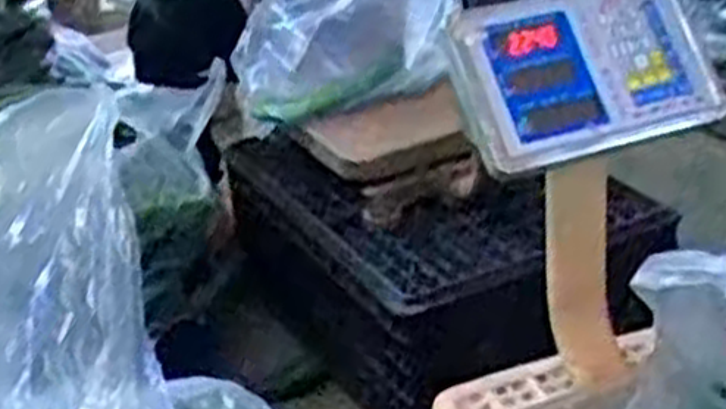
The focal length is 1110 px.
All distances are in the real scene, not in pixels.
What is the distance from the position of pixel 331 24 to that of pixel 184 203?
30.8cm

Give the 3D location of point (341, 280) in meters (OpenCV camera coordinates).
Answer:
(-0.026, 0.091, 1.346)

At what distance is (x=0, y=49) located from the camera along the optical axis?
157.3cm

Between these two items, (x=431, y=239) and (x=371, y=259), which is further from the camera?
(x=431, y=239)

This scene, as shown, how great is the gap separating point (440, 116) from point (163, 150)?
36.7 cm

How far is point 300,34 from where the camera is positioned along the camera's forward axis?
4.637 ft

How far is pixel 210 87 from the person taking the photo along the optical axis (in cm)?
148.4

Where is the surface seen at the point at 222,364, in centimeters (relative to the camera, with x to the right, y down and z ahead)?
(-18.4, 20.8, 145.4)

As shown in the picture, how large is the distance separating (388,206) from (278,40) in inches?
10.28

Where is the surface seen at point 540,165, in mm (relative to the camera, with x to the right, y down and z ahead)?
(151, -33, 950)

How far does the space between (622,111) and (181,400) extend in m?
0.456

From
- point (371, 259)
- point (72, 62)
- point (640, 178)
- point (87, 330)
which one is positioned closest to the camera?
point (87, 330)

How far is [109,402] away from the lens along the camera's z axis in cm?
60.1

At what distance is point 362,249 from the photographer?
4.292 feet

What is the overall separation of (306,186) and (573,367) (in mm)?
505

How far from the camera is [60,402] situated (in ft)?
1.965

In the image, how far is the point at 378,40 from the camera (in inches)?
58.23

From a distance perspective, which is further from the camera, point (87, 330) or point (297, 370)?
point (297, 370)

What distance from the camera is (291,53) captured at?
145.9cm

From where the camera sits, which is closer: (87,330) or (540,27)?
(87,330)

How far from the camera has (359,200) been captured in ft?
4.764

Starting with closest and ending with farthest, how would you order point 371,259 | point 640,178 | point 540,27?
point 540,27 < point 371,259 < point 640,178
